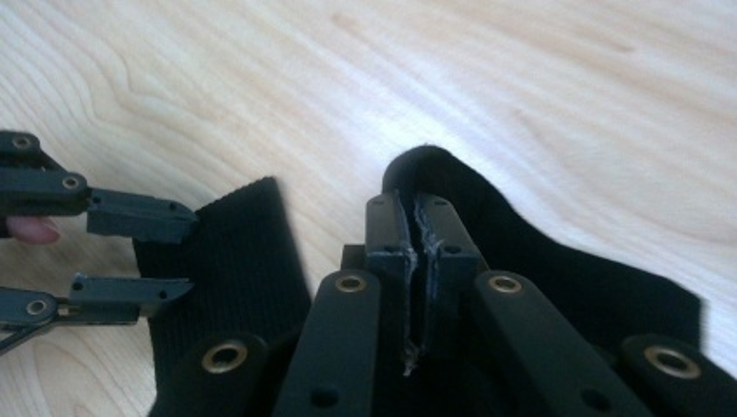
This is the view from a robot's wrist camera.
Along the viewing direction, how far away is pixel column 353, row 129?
0.187 m

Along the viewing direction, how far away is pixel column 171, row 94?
0.215 m

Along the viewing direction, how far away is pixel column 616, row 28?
0.183 m

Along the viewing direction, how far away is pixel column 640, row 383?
0.053 m

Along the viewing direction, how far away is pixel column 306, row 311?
0.154 m

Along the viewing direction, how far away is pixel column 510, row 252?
0.150 m

